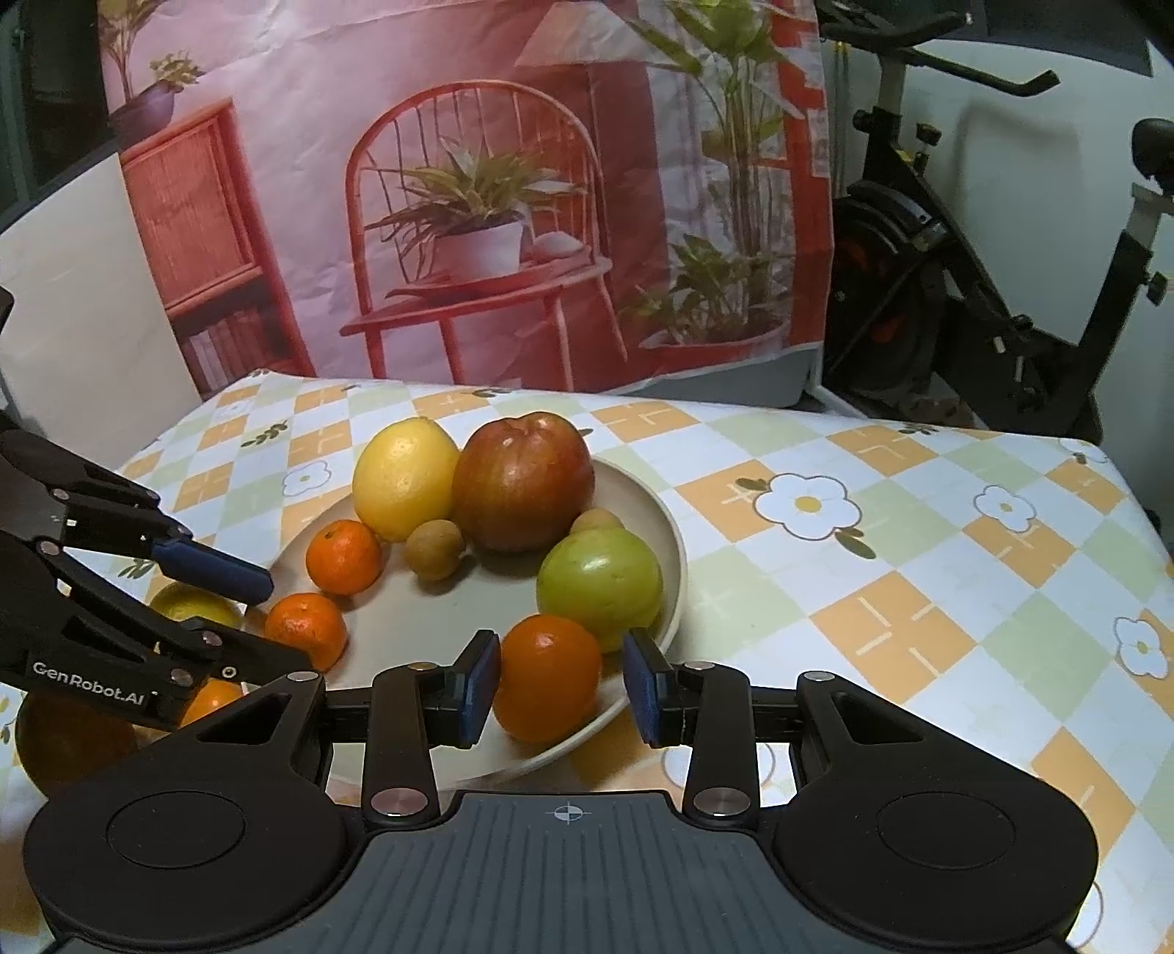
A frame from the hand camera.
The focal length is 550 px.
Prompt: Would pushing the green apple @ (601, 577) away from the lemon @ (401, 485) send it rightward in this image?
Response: Yes

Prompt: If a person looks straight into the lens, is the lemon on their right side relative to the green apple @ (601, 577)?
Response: Yes

